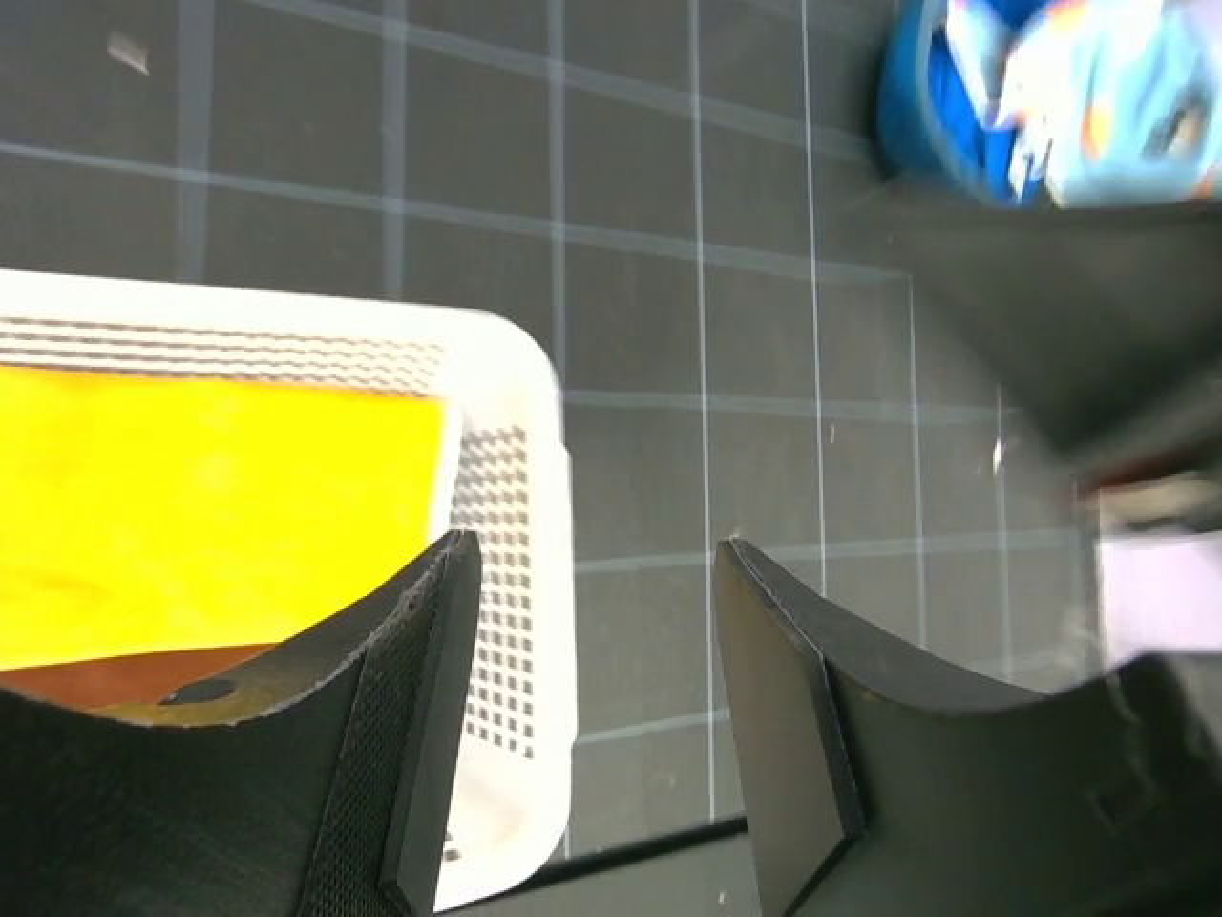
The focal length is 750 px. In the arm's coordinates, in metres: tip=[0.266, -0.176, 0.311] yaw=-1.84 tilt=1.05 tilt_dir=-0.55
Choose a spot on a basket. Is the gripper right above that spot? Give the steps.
Basket: pixel (472, 362)
Where the gripper would land: (377, 547)
Gap right in the image ~ 0.035 m
Gap up in the image ~ 0.090 m
Image right, in the arm's axes = (cos(yaw), sin(yaw)) = (cos(-1.84), sin(-1.84)) = (-0.266, -0.964)
Image up, in the arm's axes = (-sin(yaw), cos(yaw)) = (0.964, -0.266)
Move = gap right * image right + gap up * image up = 0.035 * (-0.266, -0.964) + 0.090 * (0.964, -0.266) = (0.077, -0.058) m
Target = tip + move = (0.266, -0.176) + (0.077, -0.058) = (0.343, -0.234) m
Length of the move = sqrt(0.077**2 + (-0.058)**2) = 0.096 m
Lined up (within 0.02 m)? 0.096 >= 0.02, so no
